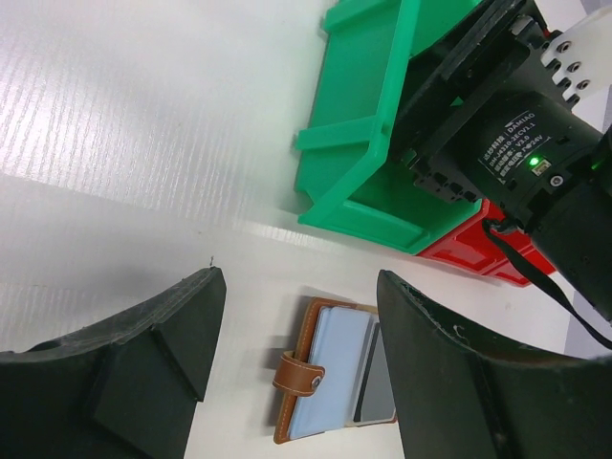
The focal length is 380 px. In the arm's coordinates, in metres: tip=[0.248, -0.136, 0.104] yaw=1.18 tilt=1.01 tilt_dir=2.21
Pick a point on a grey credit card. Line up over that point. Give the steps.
Grey credit card: at (375, 402)
Going straight down, the gripper lands at: (201, 249)
Offset right in the image ~ 0.154 m
Offset up in the image ~ -0.146 m
Image right, in the arm's axes = (cos(yaw), sin(yaw)) = (cos(1.18), sin(1.18)) = (0.381, 0.925)
Image up, in the arm's axes = (-sin(yaw), cos(yaw)) = (-0.925, 0.381)
Move = offset right * image right + offset up * image up = 0.154 * (0.381, 0.925) + (-0.146) * (-0.925, 0.381) = (0.194, 0.087) m
Goal = tip + move = (0.248, -0.136) + (0.194, 0.087) = (0.442, -0.049) m
Length of the move = sqrt(0.194**2 + 0.087**2) = 0.213 m
Lined up before the move (within 0.02 m)? 0.213 >= 0.02, so no
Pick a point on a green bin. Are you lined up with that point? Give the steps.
Green bin: at (332, 169)
Going straight down, the gripper lands at: (201, 249)
Offset right in the image ~ 0.065 m
Offset up in the image ~ 0.048 m
Image right, in the arm's axes = (cos(yaw), sin(yaw)) = (cos(1.18), sin(1.18)) = (0.381, 0.925)
Image up, in the arm's axes = (-sin(yaw), cos(yaw)) = (-0.925, 0.381)
Move = offset right * image right + offset up * image up = 0.065 * (0.381, 0.925) + 0.048 * (-0.925, 0.381) = (-0.020, 0.078) m
Goal = tip + move = (0.248, -0.136) + (-0.020, 0.078) = (0.228, -0.058) m
Length of the move = sqrt((-0.020)**2 + 0.078**2) = 0.081 m
Lined up (within 0.02 m)? 0.081 >= 0.02, so no
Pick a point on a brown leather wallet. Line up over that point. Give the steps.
Brown leather wallet: at (298, 378)
Going straight down, the gripper lands at: (201, 249)
Offset right in the image ~ 0.051 m
Offset up in the image ~ -0.085 m
Image right, in the arm's axes = (cos(yaw), sin(yaw)) = (cos(1.18), sin(1.18)) = (0.381, 0.925)
Image up, in the arm's axes = (-sin(yaw), cos(yaw)) = (-0.925, 0.381)
Move = offset right * image right + offset up * image up = 0.051 * (0.381, 0.925) + (-0.085) * (-0.925, 0.381) = (0.098, 0.015) m
Goal = tip + move = (0.248, -0.136) + (0.098, 0.015) = (0.346, -0.121) m
Length of the move = sqrt(0.098**2 + 0.015**2) = 0.099 m
Lined up before the move (within 0.02 m)? 0.099 >= 0.02, so no
